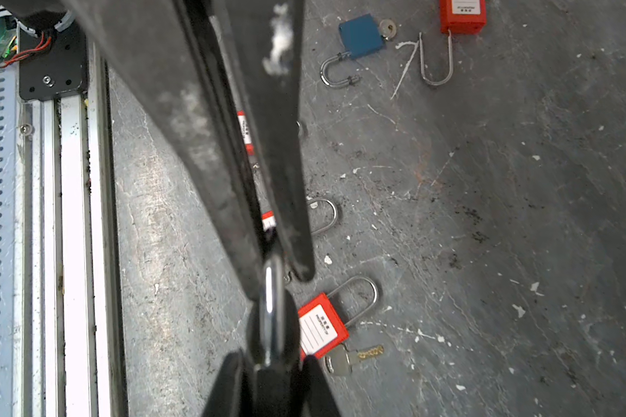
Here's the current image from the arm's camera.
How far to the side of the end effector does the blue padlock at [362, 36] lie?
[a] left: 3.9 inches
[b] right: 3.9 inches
[b]
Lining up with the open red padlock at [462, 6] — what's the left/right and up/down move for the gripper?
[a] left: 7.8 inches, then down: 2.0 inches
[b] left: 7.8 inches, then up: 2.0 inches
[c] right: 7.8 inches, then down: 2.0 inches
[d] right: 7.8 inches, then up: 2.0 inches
[d]
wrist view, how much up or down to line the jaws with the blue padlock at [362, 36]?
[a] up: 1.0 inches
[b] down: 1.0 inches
[a]
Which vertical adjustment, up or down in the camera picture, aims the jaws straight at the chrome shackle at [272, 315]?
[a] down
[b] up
[b]
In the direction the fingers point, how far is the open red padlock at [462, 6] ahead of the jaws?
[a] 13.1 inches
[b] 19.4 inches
[a]
